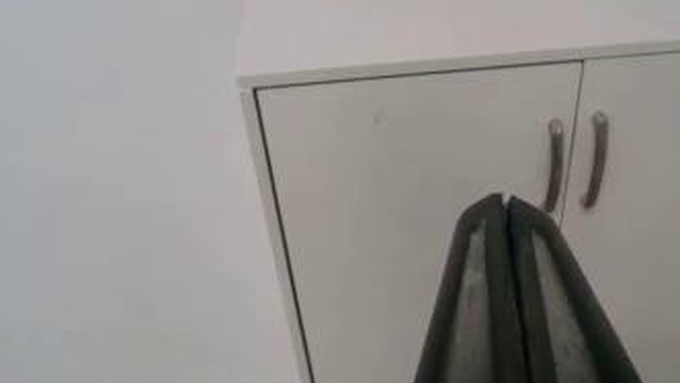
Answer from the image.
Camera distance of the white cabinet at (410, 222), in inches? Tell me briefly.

Estimated at 21.1 inches.

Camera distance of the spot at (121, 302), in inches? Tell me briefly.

Estimated at 37.0 inches.

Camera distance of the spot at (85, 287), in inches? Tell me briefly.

Estimated at 36.2 inches.

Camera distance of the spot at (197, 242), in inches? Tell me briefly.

Estimated at 35.1 inches.

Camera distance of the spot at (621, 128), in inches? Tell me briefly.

Estimated at 20.0 inches.

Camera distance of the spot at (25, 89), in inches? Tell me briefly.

Estimated at 30.2 inches.

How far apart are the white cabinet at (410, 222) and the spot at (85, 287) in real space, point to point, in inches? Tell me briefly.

21.6 inches or so.

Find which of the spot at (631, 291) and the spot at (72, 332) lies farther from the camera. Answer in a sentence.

The spot at (72, 332) sits farther back.

